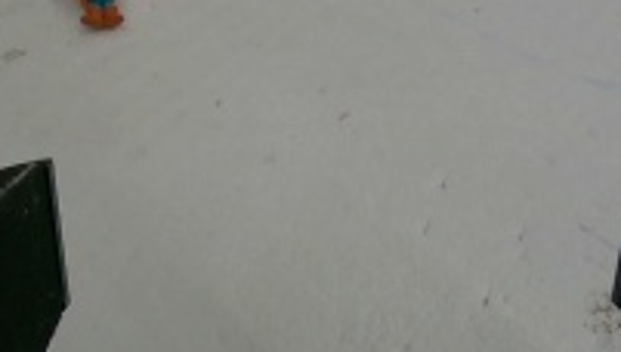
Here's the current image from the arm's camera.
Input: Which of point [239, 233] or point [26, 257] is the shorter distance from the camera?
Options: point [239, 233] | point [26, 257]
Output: point [26, 257]
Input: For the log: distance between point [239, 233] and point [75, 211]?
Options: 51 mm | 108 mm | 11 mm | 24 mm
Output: 51 mm
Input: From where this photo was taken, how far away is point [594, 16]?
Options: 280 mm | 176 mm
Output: 280 mm
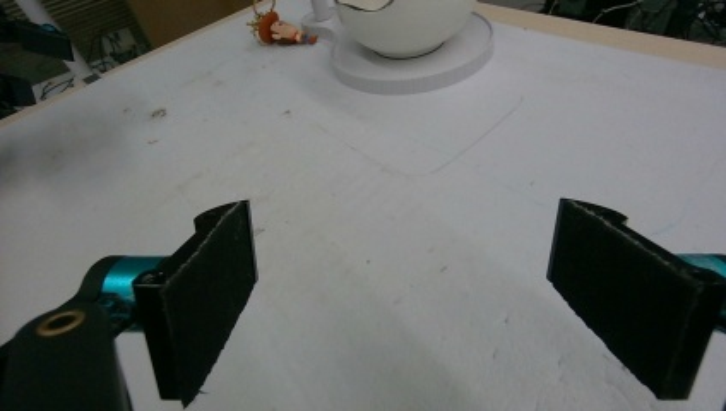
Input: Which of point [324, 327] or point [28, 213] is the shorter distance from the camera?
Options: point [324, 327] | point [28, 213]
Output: point [324, 327]
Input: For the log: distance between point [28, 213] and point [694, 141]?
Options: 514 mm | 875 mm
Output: 514 mm
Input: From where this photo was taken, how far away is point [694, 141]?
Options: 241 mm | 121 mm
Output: 241 mm
